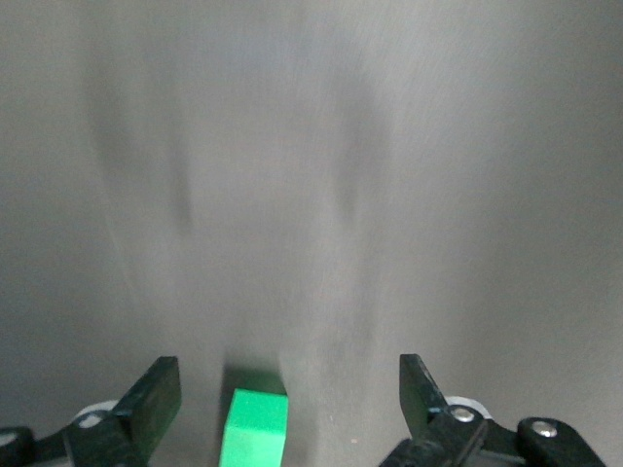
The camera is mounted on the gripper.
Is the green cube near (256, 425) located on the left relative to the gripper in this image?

Yes

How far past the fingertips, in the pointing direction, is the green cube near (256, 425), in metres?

0.055 m

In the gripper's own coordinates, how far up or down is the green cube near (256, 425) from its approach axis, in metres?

Down 0.055 m

